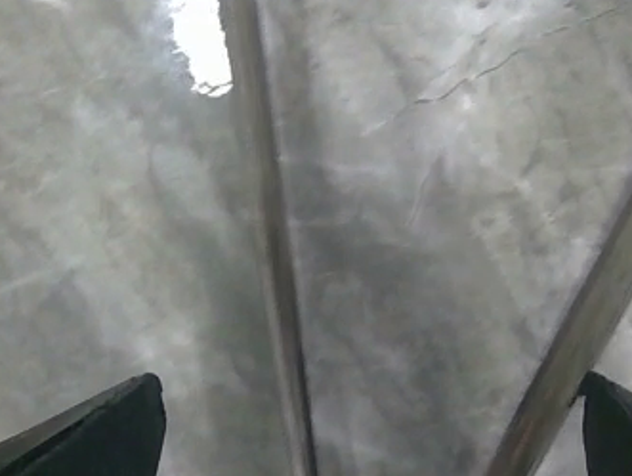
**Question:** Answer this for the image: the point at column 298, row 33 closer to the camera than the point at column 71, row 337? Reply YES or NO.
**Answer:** YES

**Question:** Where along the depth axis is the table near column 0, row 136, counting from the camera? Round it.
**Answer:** Looks like 17 cm.

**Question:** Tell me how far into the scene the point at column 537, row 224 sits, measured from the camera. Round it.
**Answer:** The point at column 537, row 224 sits about 16 cm away.

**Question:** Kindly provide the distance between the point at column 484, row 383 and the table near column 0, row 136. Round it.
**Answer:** Close to 12 cm.

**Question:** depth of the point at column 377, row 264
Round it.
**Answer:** I'd say 16 cm.

